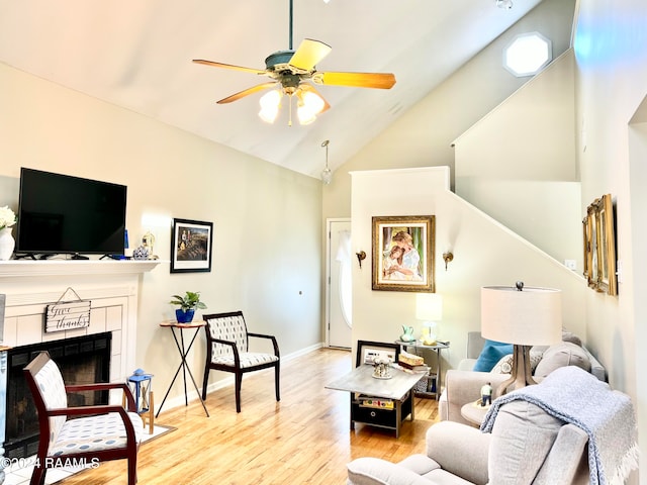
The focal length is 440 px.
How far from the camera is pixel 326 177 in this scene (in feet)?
20.0

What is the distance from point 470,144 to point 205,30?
373cm

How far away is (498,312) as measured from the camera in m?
2.49

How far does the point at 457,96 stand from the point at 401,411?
479 cm

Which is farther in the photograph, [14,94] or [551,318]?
[14,94]

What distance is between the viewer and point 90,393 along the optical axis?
3.78 metres

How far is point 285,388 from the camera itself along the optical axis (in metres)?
5.13

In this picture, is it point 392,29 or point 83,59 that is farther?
point 392,29

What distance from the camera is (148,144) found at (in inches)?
165

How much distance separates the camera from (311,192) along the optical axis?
23.8 feet

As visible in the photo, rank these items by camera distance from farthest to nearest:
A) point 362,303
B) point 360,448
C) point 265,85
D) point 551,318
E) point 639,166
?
point 362,303 → point 360,448 → point 265,85 → point 551,318 → point 639,166

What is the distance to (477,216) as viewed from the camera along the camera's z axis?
4.93 m

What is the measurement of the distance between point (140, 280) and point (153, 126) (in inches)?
58.6

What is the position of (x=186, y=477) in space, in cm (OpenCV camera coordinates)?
(-94, 160, 298)

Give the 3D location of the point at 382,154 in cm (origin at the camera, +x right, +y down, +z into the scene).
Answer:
(96, -144, 712)

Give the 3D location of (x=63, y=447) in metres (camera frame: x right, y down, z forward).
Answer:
(-1.42, 1.12, 2.39)

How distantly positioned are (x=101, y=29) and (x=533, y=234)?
4.97 meters

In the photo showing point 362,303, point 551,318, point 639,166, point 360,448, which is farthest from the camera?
point 362,303

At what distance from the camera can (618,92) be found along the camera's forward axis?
2336mm

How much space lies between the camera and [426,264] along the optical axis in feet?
17.0

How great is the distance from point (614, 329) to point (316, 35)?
3.59m

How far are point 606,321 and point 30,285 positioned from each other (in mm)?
4039

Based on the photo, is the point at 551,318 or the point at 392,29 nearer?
the point at 551,318
